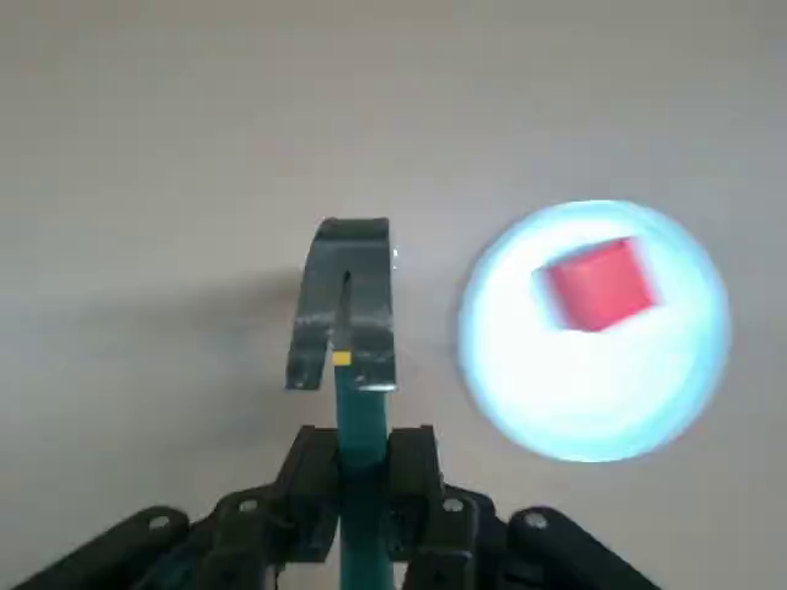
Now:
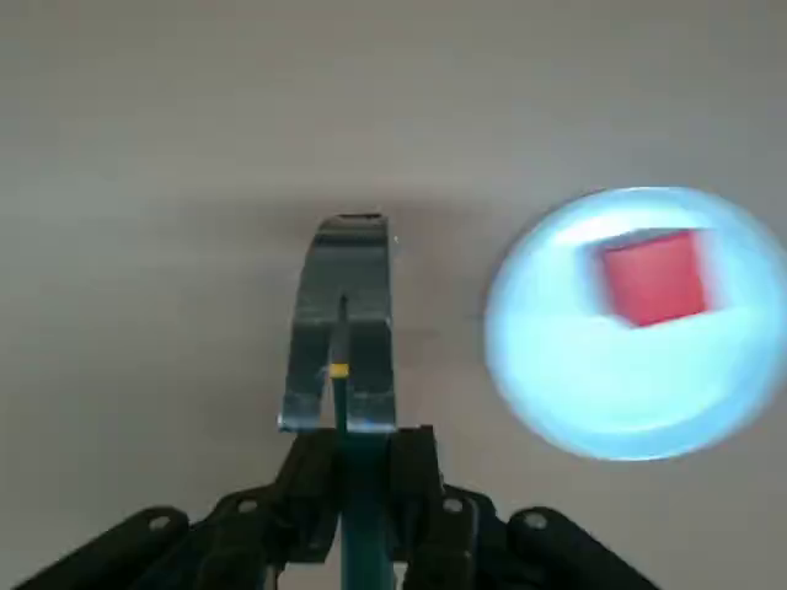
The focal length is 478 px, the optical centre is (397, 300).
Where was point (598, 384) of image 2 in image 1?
[565, 388]
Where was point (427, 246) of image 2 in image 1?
[391, 277]
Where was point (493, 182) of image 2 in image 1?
[446, 212]
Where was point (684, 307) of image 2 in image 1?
[632, 304]
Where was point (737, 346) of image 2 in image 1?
[676, 336]
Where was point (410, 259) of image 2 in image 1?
hidden
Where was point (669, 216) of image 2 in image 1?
[603, 228]
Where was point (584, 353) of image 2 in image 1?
[549, 361]
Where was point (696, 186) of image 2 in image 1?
[619, 200]
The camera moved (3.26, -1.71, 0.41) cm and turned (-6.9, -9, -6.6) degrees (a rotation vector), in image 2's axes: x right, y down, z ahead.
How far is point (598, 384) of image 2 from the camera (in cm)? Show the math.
In image 1: (565, 388)
Lens distortion: small
Without the rotation = (565, 388) rotated by (6.9, 9, 6.6) degrees = (642, 358)
Disparity in x = 642 - 598 = 44 px
Pixels from centre = 642 - 397 = 245 px
Depth = (focal length × move right - pixels from centre × move ahead) / disparity = (478 × 3.26 - 245 × 0.41) / 44 = (1558.28 - 100.45) / 44 = 1457.83 / 44 = 33.1 cm
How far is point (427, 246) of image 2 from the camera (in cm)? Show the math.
In image 1: (391, 277)
Lens distortion: small
Without the rotation = (391, 277) rotated by (6.9, 9, 6.6) degrees = (473, 222)
Disparity in x = 473 - 427 = 46 px
Pixels from centre = 473 - 397 = 76 px
Depth = (focal length × move right - pixels from centre × move ahead) / disparity = (478 × 3.26 - 76 × 0.41) / 46 = (1558.28 - 31.16) / 46 = 1527.12 / 46 = 33.2 cm
